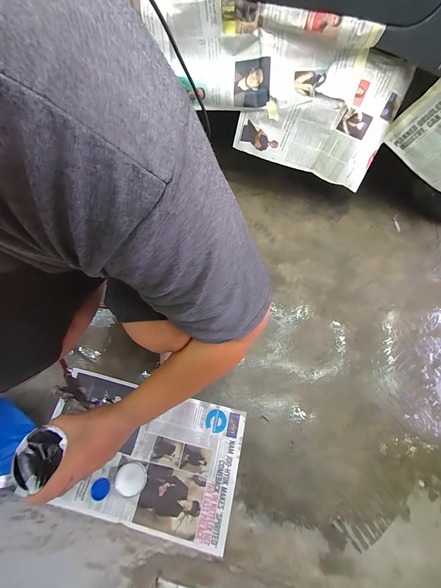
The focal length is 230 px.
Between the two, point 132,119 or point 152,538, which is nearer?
point 132,119

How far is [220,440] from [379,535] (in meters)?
0.446

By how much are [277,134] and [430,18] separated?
1.165 ft

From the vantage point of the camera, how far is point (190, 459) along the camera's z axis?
0.623m

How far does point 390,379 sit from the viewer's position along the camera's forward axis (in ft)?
2.317

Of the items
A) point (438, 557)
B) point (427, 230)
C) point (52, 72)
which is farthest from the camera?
point (427, 230)

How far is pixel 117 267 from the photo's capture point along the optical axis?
0.451 ft

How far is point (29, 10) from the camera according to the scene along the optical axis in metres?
0.073

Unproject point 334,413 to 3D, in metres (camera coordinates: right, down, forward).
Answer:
(0.341, 0.357, 0.687)

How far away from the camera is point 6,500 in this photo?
0.546m

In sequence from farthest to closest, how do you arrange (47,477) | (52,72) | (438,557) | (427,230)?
1. (427,230)
2. (438,557)
3. (47,477)
4. (52,72)

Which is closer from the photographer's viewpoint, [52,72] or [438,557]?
[52,72]

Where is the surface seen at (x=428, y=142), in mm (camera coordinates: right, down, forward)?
(596, -434, 661)

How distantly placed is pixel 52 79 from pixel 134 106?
0.090 feet

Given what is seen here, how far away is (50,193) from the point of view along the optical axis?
98 mm

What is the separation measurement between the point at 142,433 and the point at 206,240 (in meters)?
0.682

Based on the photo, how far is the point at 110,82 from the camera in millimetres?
87

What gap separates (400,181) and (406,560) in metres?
1.178

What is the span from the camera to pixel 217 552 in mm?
546

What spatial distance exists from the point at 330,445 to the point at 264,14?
3.620 feet

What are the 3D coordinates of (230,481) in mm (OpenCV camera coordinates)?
(26, 496, 611)

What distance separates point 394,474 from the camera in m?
0.621

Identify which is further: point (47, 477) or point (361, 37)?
point (361, 37)
